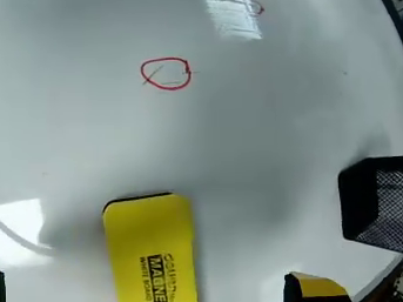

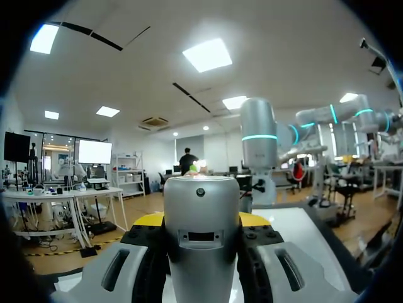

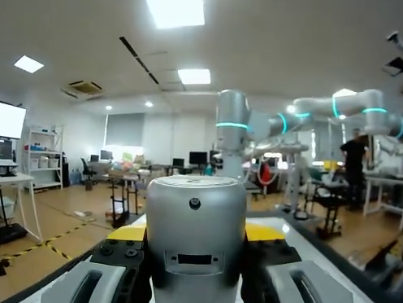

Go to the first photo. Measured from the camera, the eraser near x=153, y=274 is 5 inches away.
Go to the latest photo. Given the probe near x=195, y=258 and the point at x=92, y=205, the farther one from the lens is the point at x=92, y=205.
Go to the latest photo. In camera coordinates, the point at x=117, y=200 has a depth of 82 inches.
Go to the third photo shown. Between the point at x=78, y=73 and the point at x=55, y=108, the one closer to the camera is the point at x=78, y=73.
